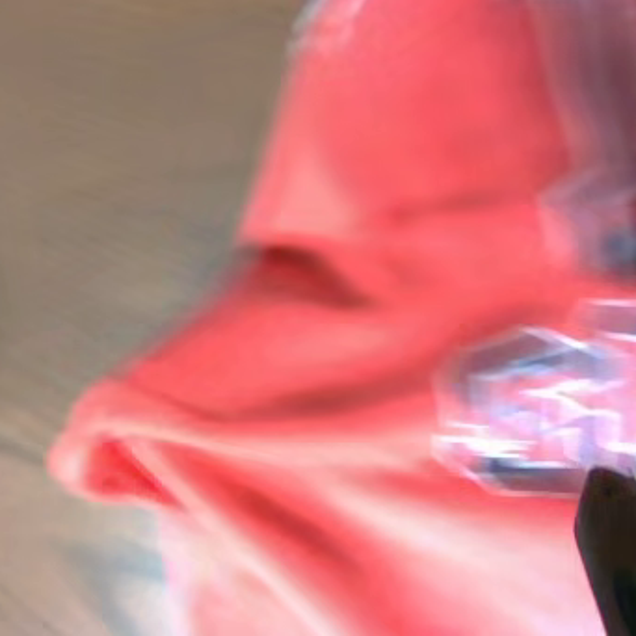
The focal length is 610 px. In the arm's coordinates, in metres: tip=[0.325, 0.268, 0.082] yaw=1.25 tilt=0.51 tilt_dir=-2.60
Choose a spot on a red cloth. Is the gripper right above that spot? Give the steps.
Red cloth: pixel (257, 430)
Where the gripper would land: (393, 390)
Gap right in the image ≈ -0.041 m
Gap up in the image ≈ -0.017 m
Image right, in the arm's axes = (cos(yaw), sin(yaw)) = (cos(1.25), sin(1.25)) = (0.315, 0.949)
Image up, in the arm's axes = (-sin(yaw), cos(yaw)) = (-0.949, 0.315)
Move = gap right · image right + gap up · image up = -0.041 · (0.315, 0.949) + (-0.017) · (-0.949, 0.315) = (0.003, -0.044) m
New position = tip + move = (0.325, 0.268) + (0.003, -0.044) = (0.328, 0.224) m
Length of the move = √(0.003² + (-0.044)²) = 0.044 m
Lined up (within 0.02 m)? 0.044 ≥ 0.02, so no
